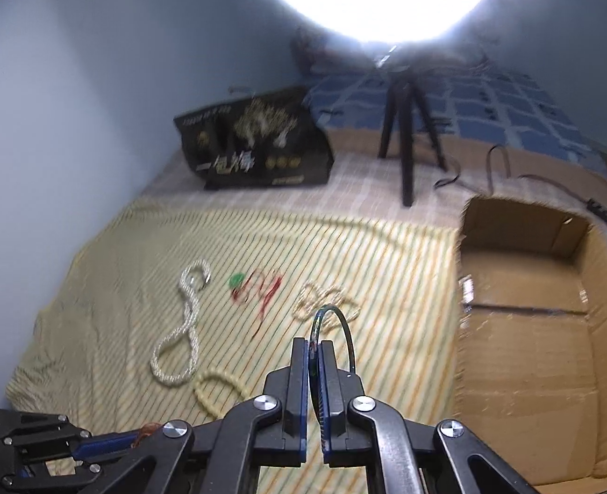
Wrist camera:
the spot at [121, 173] depth estimate: 0.53 metres
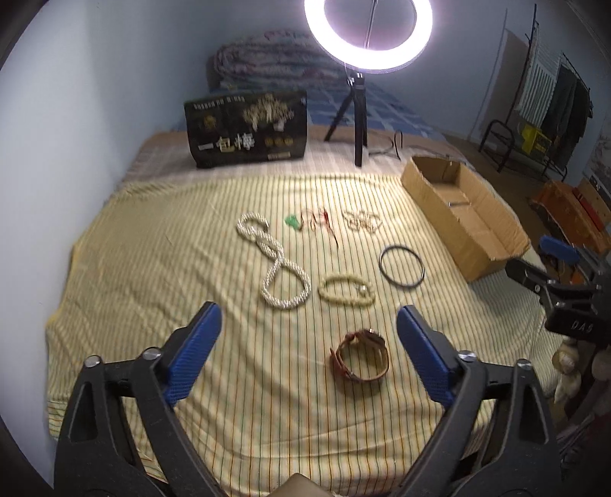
the spot at [425, 149] depth estimate: 0.60 metres
